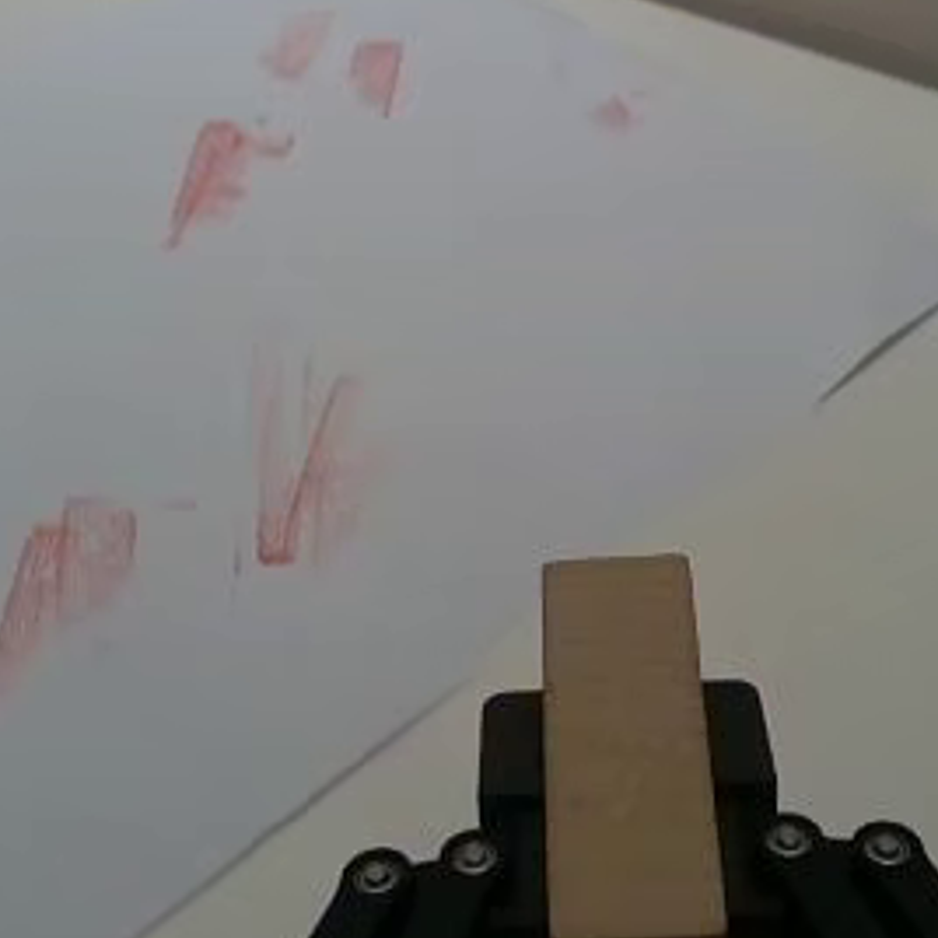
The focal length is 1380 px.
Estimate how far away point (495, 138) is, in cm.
33.8
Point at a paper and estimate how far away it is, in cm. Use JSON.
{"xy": [659, 288], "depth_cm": 30.5}
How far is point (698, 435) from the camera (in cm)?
27.6
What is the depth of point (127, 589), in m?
0.235
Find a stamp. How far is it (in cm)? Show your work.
Location: (624, 736)
Edge pixels: (542, 787), (714, 780)
Apparent size = sqrt((714 - 542)^2 + (787 - 780)^2) = 172 px
Physical size ≈ 1.8 cm
Distance from the camera = focal length * physical size / apparent size = 1380 * 1.8 / 172 = 14.4 cm
